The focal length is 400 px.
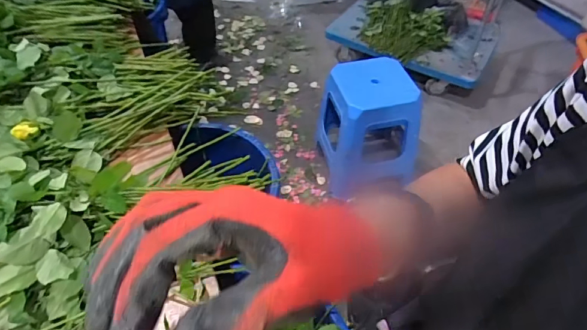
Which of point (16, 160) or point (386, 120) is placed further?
point (386, 120)

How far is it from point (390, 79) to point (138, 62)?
39.12 inches

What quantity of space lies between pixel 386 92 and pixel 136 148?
3.490ft

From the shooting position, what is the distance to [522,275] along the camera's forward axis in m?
0.253

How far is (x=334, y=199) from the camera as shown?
1.701 metres

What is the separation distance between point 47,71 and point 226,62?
154.7 cm

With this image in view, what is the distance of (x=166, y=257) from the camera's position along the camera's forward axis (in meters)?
0.180

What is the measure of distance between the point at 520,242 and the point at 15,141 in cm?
86.4

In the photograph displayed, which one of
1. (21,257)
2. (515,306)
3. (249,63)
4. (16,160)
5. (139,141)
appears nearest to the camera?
(515,306)

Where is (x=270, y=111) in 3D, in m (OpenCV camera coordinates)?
(-0.120, -0.280, 2.100)

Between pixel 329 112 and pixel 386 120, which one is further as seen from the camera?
pixel 329 112

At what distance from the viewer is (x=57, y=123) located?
843 millimetres

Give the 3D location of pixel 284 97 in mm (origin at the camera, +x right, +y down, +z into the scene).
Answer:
(-47, -376, 2213)

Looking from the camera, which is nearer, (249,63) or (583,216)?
(583,216)

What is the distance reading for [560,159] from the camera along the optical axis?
248mm

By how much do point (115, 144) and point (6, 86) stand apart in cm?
24.8

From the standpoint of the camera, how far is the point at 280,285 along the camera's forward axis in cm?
18.5

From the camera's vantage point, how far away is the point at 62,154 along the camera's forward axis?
2.724ft

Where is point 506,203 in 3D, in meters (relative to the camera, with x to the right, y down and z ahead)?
(0.158, 0.028, 0.287)

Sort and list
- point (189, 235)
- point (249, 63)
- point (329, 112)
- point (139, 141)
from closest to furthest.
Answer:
point (189, 235)
point (139, 141)
point (329, 112)
point (249, 63)

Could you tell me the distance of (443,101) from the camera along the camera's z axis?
2.485m

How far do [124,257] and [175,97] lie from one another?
797mm

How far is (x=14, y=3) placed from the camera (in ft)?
3.709
